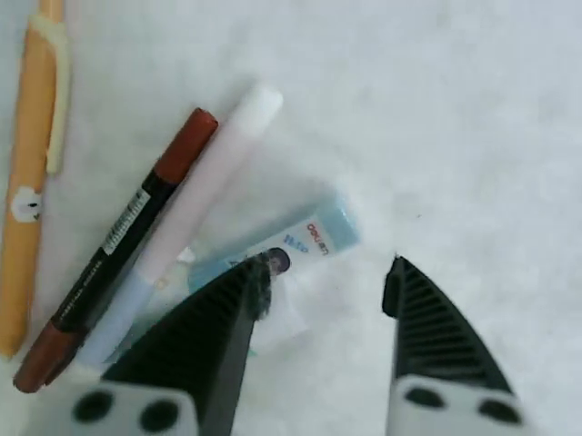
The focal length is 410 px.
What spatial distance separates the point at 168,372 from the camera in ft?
0.276

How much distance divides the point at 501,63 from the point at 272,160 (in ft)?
0.277

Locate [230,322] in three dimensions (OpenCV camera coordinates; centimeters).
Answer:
(-1.4, 2.7, 10.3)

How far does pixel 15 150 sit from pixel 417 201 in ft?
0.499

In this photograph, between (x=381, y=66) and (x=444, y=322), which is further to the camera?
(x=381, y=66)

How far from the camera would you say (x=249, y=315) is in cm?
11.9

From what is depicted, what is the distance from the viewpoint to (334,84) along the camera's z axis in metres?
0.145

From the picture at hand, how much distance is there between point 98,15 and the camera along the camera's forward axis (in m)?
0.146

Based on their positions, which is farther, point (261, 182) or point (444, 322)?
point (261, 182)

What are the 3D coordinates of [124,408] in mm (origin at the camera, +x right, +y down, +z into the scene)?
(-28, 35, 73)

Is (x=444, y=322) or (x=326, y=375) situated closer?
(x=444, y=322)

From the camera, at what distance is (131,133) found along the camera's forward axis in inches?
6.16

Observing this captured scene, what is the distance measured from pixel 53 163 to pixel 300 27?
0.347ft

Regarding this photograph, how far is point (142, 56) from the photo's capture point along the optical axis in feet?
0.487

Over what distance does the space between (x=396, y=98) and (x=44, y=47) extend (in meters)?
0.125

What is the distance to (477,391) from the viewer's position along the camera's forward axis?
0.079 meters

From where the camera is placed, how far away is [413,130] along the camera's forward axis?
0.482 feet

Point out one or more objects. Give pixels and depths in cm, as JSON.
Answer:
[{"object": "light blue tube", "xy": [292, 245], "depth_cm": 15.9}, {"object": "brown-red marker", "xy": [128, 245], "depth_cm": 16.2}, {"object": "pale pink pen", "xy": [200, 192], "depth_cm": 15.6}, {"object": "orange pen", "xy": [32, 173], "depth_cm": 15.8}]
